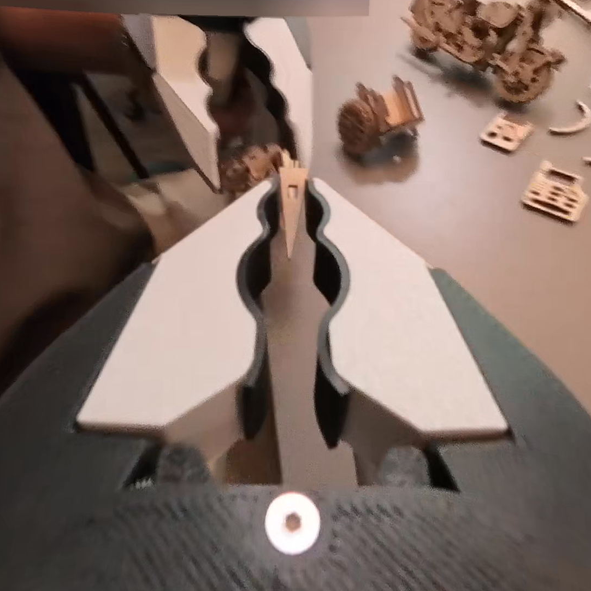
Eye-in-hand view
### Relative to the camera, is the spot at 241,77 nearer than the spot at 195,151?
No

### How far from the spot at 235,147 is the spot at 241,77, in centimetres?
5.2 cm

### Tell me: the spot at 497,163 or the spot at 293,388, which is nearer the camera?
The spot at 293,388

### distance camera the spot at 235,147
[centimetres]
29.1 cm

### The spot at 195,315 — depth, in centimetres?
8.4 cm

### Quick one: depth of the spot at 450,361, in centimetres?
7.7 cm

